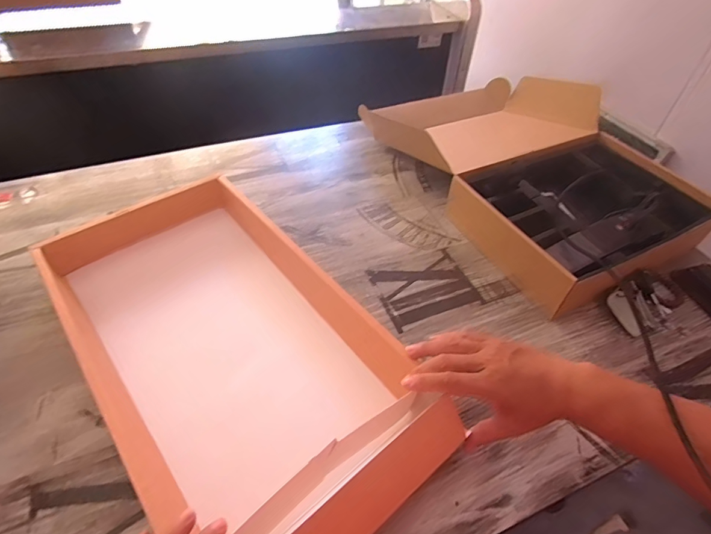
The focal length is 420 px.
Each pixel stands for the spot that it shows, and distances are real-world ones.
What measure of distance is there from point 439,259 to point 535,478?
12.92 inches

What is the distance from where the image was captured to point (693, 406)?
0.38 m

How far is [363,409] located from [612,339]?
359 mm

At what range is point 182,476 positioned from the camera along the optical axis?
434mm

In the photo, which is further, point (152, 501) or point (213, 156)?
point (213, 156)

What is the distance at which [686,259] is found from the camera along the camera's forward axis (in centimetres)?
67.3

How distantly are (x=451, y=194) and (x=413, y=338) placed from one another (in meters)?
0.28

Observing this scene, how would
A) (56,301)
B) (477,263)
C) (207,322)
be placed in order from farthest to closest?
(477,263)
(207,322)
(56,301)

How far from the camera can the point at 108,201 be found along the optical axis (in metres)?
0.74

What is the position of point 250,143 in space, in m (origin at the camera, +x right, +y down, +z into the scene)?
(-0.218, -0.257, 0.873)

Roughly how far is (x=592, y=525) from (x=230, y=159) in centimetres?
123.6

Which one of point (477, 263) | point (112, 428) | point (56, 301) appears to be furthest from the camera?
point (477, 263)

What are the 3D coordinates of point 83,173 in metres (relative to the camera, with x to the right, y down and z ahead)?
(-0.509, -0.175, 0.794)

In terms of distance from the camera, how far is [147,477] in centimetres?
38.8

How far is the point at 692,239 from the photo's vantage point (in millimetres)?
675

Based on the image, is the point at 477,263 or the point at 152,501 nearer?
the point at 152,501

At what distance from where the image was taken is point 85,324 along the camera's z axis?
516 mm

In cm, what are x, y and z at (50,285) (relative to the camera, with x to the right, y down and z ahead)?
(-37.8, 2.2, 52.9)

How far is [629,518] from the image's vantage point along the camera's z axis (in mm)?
1064

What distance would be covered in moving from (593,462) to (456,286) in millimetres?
272

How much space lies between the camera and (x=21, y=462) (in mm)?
440

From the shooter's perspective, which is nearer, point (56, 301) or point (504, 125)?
point (56, 301)

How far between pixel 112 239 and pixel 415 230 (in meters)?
0.47
